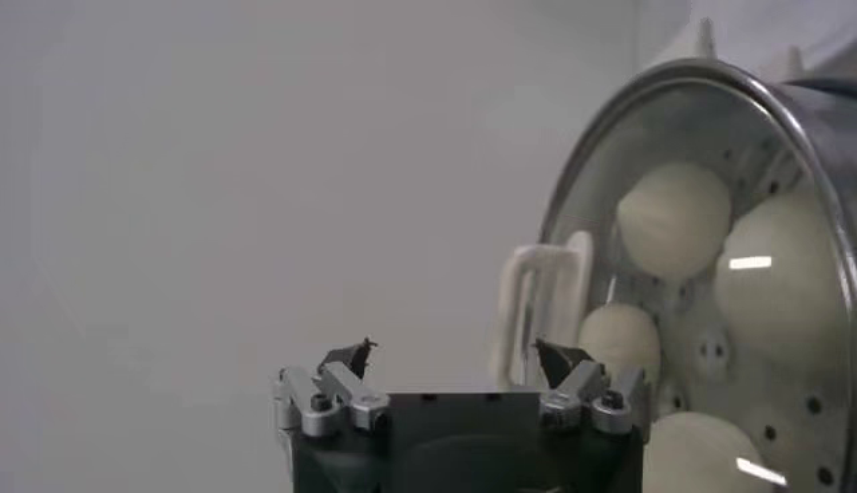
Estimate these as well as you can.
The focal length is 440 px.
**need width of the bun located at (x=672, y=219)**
about 6.9 cm

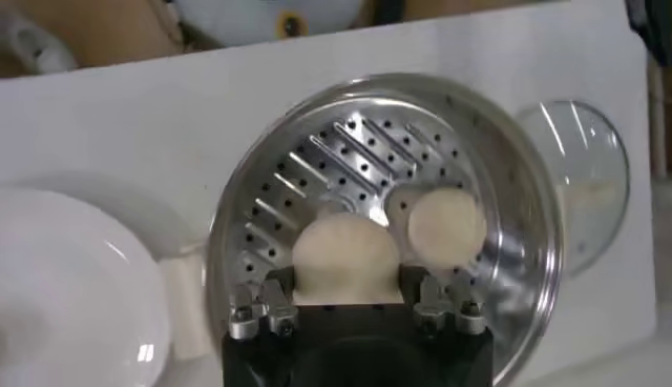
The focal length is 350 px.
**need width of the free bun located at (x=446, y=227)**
about 7.2 cm

